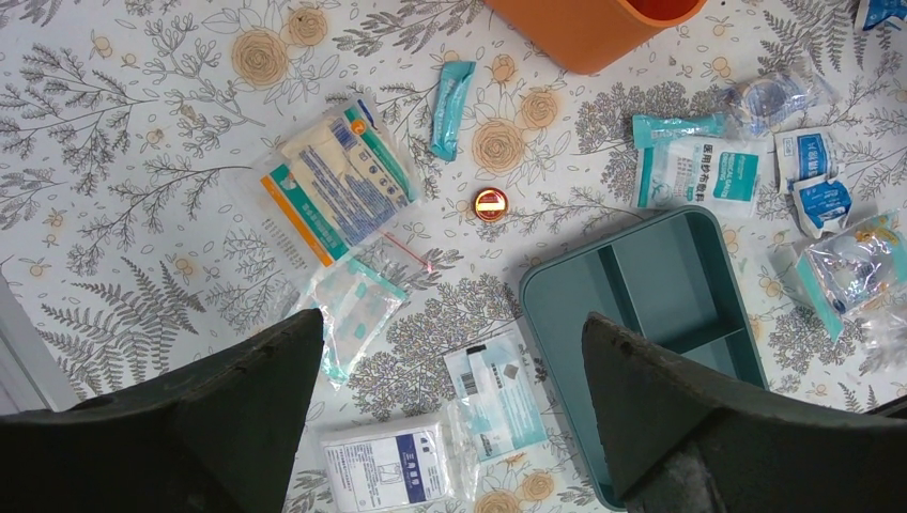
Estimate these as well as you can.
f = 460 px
[request] Would at least one of these be false in the camera view: 'the white packet @ (704, 171) is left of the gripper', 'the gripper is right of the white packet @ (704, 171)'?
[reply] yes
[request] If a tracker's offset is estimated x minus true x (rightward positive), and it put the estimate on the white packet @ (704, 171) when the truth was the teal packet @ (458, 70), is the offset positive or negative?
[reply] positive
[request] To get the tray @ (650, 277) out of the picture by the shortest sideways route, do I slide it left or right?
[reply] right
